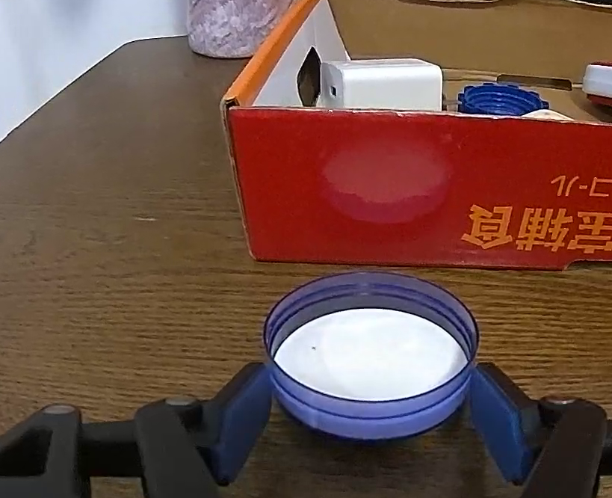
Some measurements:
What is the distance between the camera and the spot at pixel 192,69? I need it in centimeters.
roughly 44.0 cm

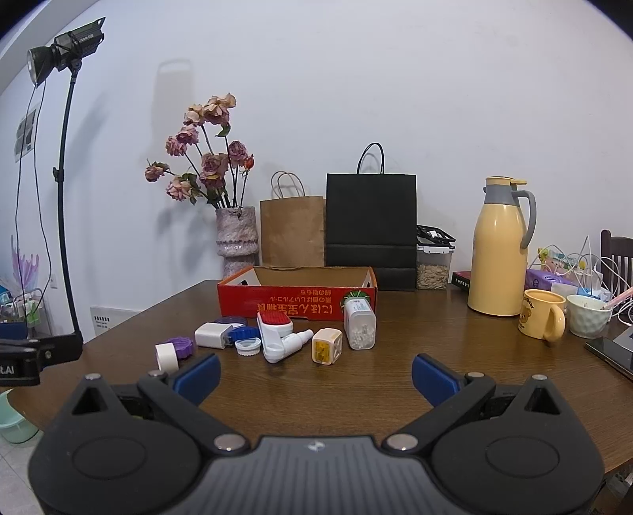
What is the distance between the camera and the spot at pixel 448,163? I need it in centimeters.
roughly 80.1 cm

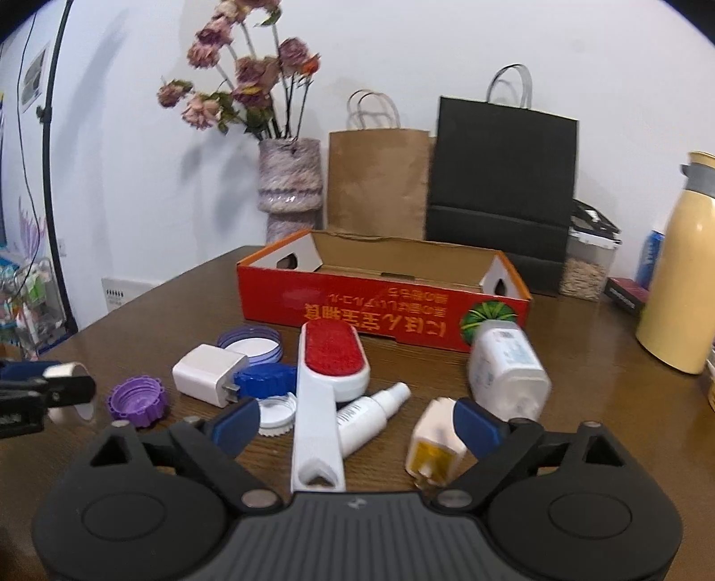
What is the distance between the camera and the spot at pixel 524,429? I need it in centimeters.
roughly 8.1 cm

